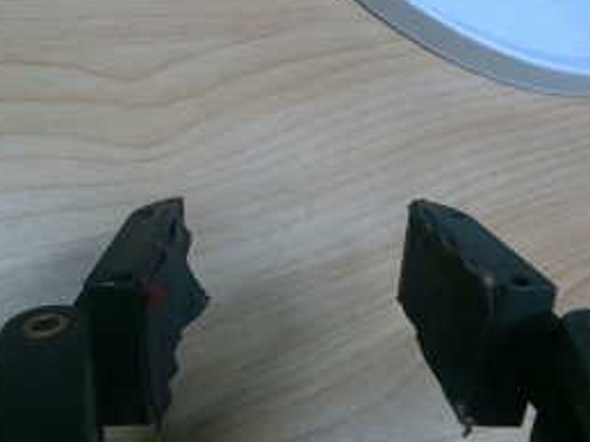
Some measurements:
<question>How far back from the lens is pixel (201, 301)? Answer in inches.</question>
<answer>I'd say 4.8 in.</answer>
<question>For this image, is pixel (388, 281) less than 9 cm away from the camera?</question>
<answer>no</answer>
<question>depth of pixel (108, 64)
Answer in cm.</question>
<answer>14.8 cm or so.</answer>
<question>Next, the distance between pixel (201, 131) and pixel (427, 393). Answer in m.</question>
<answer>0.097 m</answer>
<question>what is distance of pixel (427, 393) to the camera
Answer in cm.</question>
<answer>It's 13.2 cm away.</answer>
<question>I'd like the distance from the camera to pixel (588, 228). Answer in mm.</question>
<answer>Roughly 185 mm.</answer>
